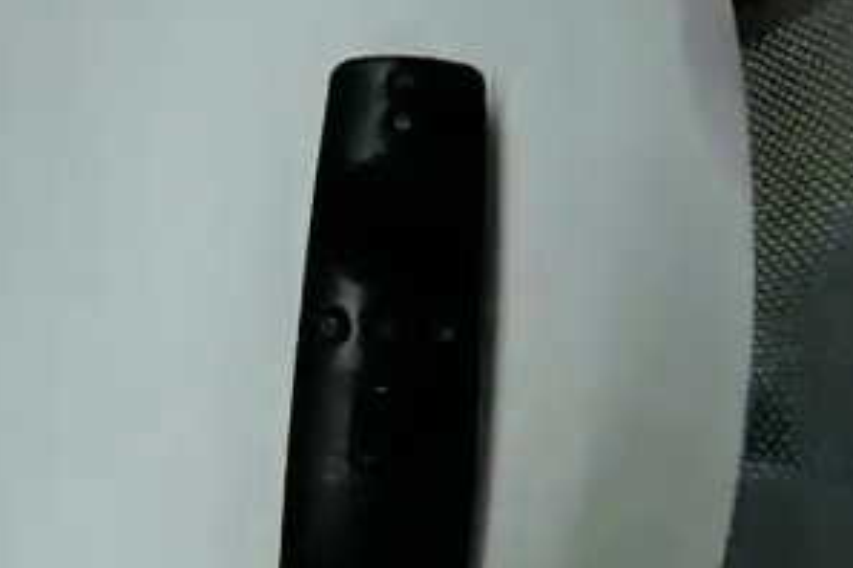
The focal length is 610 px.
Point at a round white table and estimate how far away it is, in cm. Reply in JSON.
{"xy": [1, 325], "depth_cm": 13.7}
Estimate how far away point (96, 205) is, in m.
0.141
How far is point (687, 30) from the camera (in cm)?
14.5
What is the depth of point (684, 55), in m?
0.143
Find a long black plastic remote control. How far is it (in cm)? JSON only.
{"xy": [377, 397], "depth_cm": 11.2}
